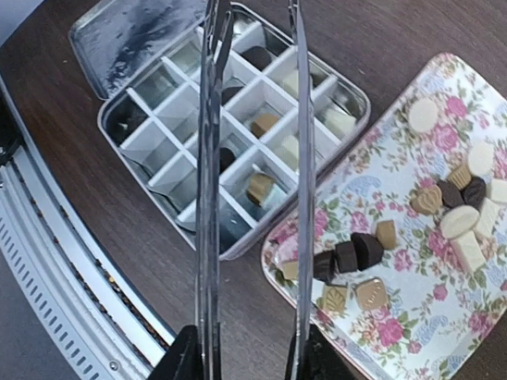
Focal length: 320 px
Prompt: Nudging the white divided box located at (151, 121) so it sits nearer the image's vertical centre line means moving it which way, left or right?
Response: Right.

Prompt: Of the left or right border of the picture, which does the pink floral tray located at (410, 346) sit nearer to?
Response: Right.

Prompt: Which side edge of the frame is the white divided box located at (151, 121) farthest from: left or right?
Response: Right.

